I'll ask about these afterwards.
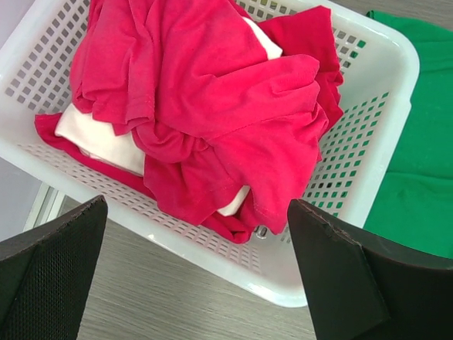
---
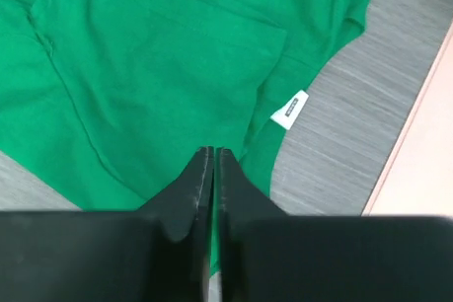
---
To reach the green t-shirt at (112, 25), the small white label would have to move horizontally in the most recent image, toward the left.
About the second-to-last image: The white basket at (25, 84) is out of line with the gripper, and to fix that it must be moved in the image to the right.
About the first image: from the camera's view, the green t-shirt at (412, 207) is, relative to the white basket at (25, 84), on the right.
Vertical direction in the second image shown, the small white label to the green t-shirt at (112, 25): up.
